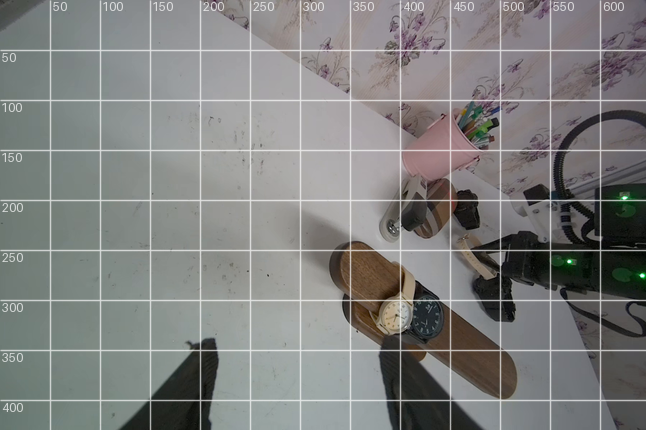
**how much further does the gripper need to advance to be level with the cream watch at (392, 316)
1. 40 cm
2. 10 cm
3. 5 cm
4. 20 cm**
2

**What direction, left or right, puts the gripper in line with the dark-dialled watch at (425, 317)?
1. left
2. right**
2

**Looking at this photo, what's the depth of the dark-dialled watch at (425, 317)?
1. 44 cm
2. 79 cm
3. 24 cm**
3

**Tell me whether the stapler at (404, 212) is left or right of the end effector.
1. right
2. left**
1

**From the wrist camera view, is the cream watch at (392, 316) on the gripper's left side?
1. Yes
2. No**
2

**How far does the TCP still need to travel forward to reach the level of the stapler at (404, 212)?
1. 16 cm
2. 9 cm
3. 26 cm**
3

